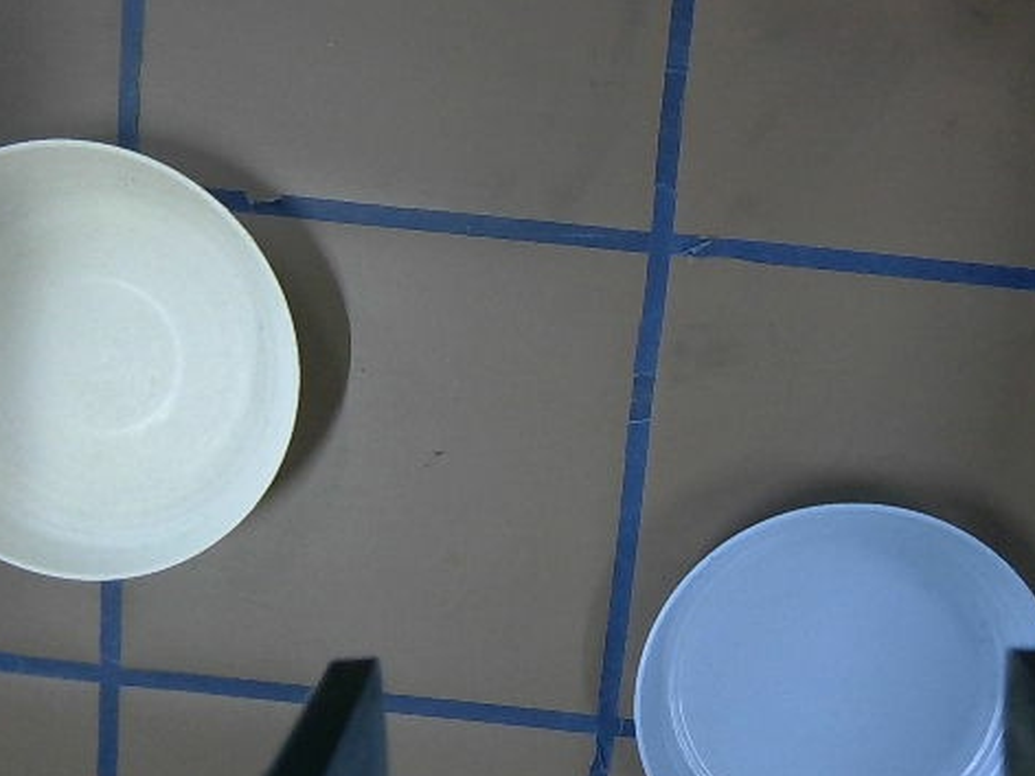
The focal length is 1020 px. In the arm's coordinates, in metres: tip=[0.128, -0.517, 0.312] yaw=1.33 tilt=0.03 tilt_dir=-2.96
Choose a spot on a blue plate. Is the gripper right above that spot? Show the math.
Blue plate: pixel (823, 671)
Where the gripper would land: (648, 375)
Error right in the image ~ 0.082 m
Error up in the image ~ -0.148 m
Image right, in the arm's axes = (cos(yaw), sin(yaw)) = (cos(1.33), sin(1.33)) = (0.238, 0.971)
Image up, in the arm's axes = (-sin(yaw), cos(yaw)) = (-0.971, 0.238)
Move = error right * image right + error up * image up = 0.082 * (0.238, 0.971) + (-0.148) * (-0.971, 0.238) = (0.163, 0.044) m
Target = tip + move = (0.128, -0.517) + (0.163, 0.044) = (0.291, -0.473) m
Distance to move = sqrt(0.163**2 + 0.044**2) = 0.169 m
Lined up (within 0.02 m)? 0.169 >= 0.02, so no
